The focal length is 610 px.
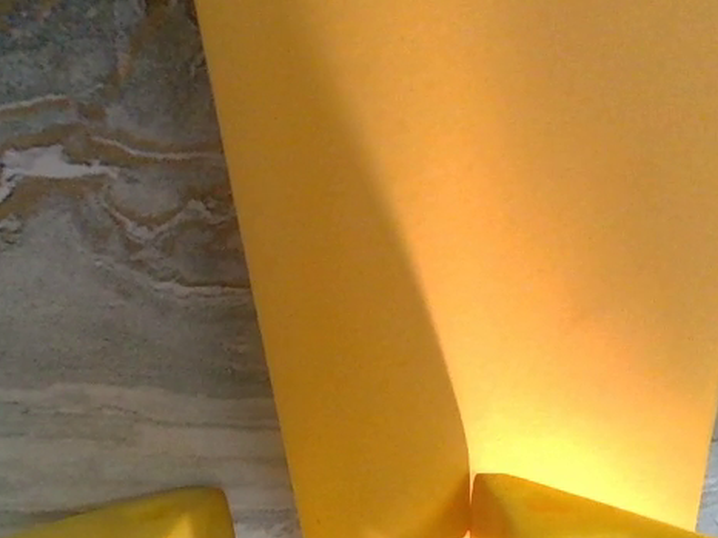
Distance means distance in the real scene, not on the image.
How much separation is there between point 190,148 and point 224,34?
0.044 feet

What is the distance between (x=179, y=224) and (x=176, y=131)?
0.036 ft

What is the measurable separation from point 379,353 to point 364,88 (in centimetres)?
3.7

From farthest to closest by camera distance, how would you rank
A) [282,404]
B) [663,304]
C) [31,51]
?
[663,304]
[282,404]
[31,51]

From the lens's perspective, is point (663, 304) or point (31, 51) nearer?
point (31, 51)

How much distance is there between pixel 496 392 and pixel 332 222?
0.04 metres

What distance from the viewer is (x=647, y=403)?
115 mm

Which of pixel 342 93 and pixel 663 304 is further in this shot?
pixel 663 304

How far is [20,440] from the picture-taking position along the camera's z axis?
74 mm

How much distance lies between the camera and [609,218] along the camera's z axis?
0.320 ft

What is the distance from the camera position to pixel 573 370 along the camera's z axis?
10.5 cm

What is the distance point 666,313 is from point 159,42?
0.10 meters

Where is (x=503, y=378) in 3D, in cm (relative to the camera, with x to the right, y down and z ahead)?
(2.3, 1.8, 9.9)

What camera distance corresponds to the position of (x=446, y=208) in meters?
0.09

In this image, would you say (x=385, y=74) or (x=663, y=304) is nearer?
(x=385, y=74)

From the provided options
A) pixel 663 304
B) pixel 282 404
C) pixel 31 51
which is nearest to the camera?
pixel 31 51

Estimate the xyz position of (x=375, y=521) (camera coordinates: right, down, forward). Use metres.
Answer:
(0.003, 0.041, 0.098)

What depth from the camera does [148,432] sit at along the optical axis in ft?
0.26

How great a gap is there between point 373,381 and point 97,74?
0.177 feet

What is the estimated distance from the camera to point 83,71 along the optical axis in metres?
0.06

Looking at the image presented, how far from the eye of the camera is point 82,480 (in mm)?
79

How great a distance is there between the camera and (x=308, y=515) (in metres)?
0.10

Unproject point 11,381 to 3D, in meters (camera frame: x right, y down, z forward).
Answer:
(-0.042, 0.014, 0.071)
